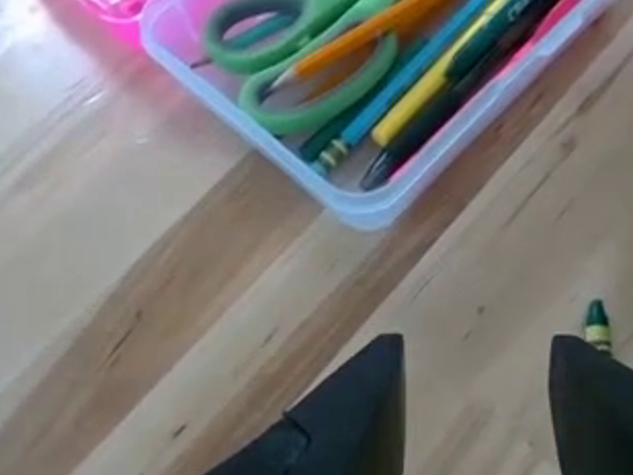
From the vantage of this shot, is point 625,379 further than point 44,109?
No

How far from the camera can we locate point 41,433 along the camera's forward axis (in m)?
0.256

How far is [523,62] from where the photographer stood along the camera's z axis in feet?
0.795

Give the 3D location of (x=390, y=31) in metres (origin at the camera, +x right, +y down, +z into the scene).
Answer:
(0.032, -0.088, 0.285)

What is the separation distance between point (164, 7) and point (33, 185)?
0.310 ft

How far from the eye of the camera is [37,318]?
10.91 inches

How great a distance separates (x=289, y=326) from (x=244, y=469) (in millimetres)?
193

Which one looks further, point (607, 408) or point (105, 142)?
point (105, 142)

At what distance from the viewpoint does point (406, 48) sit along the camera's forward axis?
0.956 feet

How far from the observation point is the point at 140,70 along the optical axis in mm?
324

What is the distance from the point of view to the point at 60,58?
33.6cm

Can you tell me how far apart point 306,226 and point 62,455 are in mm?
122

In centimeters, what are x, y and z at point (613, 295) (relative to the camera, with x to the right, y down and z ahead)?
(11.3, 2.2, 23.9)

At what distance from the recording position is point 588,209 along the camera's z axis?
0.839 feet

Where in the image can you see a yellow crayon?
(597, 324)

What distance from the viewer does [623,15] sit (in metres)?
0.294

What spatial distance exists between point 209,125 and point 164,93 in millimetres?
30
